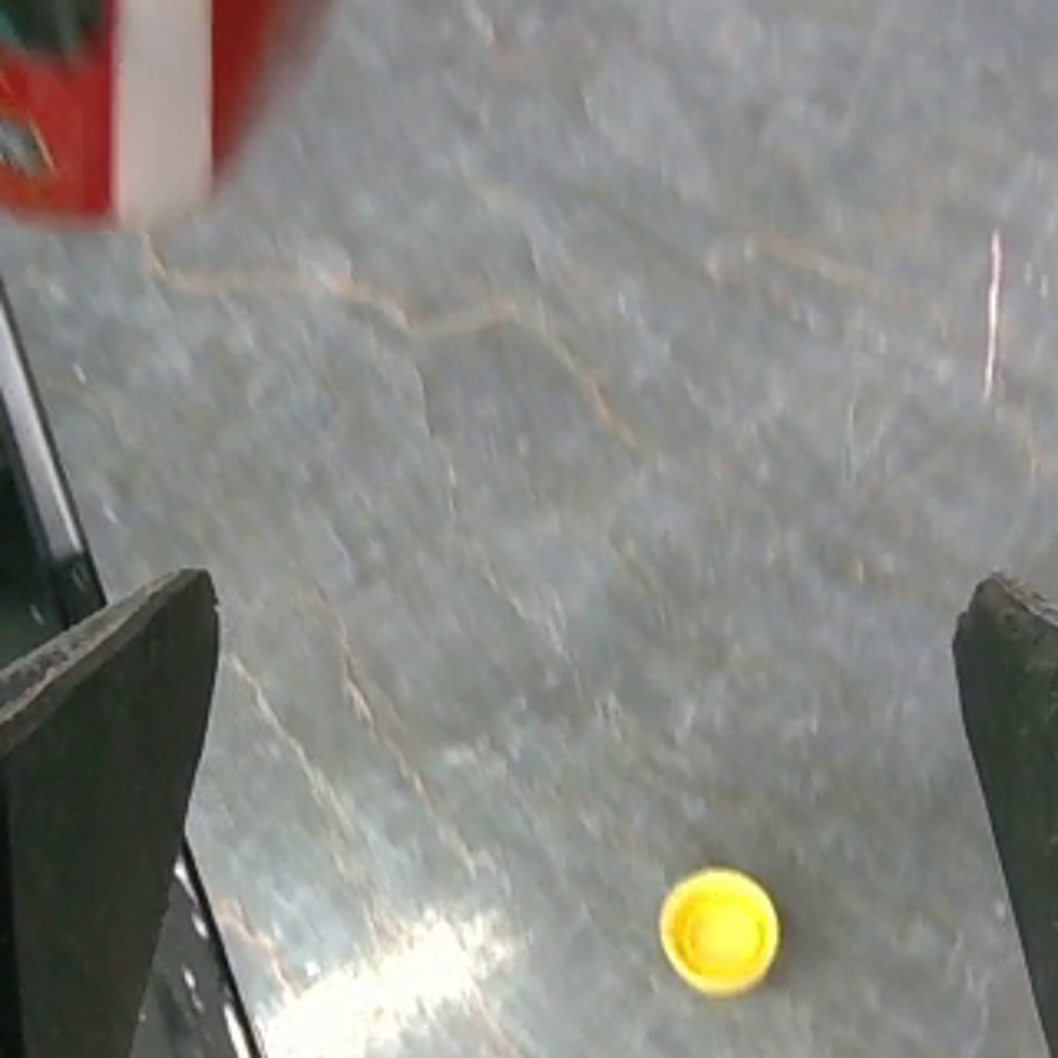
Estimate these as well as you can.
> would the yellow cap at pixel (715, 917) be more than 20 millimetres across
Yes
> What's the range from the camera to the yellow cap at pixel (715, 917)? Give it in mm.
353 millimetres
